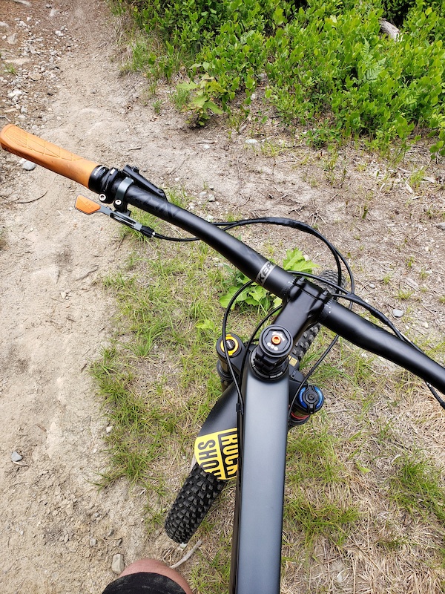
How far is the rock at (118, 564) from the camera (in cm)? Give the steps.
Endpoints: (118, 553), (117, 574)
Physical span ≈ 5.7 cm
Span in the image = √((118 - 117)² + (574 - 553)²) = 21 px
Focal length ≈ 450 px
Depth = focal length × physical span / span in the image = 450 × 5.7 / 21 = 122.1 cm
